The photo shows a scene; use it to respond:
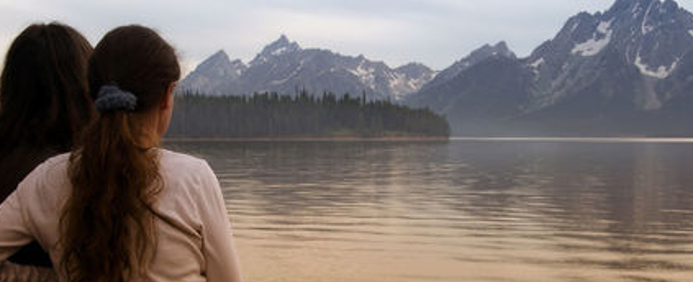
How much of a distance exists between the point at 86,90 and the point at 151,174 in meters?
1.53

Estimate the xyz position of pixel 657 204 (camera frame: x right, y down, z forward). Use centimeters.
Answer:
(1438, 292, 3988)

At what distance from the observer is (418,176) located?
6129 cm

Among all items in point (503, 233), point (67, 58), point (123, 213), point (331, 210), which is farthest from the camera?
point (331, 210)

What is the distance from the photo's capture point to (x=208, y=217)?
4.42 meters

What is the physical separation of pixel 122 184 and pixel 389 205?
33.6 metres

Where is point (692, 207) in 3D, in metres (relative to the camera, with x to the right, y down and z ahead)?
(15.26, 2.93, 38.06)

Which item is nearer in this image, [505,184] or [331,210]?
[331,210]

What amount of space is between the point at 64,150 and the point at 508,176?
59449 mm

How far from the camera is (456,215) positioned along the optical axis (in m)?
33.8

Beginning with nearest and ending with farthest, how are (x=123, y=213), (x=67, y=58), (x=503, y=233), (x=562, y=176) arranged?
(x=123, y=213), (x=67, y=58), (x=503, y=233), (x=562, y=176)

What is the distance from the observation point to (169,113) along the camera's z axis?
4.69 m

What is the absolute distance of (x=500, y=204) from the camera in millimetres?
39134

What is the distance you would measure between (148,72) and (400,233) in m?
23.9

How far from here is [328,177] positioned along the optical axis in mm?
58587

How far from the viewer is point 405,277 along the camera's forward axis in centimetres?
1949

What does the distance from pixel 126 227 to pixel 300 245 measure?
67.3 ft

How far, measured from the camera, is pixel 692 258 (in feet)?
75.1

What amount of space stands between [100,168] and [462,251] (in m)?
20.1

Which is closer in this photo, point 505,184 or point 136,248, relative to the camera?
point 136,248

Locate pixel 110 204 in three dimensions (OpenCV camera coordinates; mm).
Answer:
(-1130, 303, 4242)

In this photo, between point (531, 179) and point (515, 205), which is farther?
point (531, 179)

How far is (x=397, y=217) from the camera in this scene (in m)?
33.0
